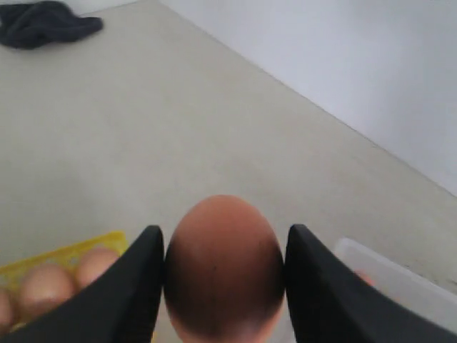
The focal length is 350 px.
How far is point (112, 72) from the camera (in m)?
0.66
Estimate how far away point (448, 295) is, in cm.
37.5
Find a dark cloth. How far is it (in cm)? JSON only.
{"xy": [31, 25], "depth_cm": 68.0}
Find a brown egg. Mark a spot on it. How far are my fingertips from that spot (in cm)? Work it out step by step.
Where the fingertips would meet: pixel (225, 249), depth ~ 12.0 cm
Brown egg: pixel (224, 282), depth ~ 9.8 cm
Forward = object depth - fingertip depth = 9.8 - 12.0 = -2.2 cm
Right of the fingertips ~ 0.0 cm
Down from the fingertips ~ 0.3 cm
Distance = sqrt(forward**2 + right**2 + down**2) = sqrt((-2.2)**2 + 0.0**2 + 0.3**2) = 2.2 cm
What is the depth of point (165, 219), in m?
0.43
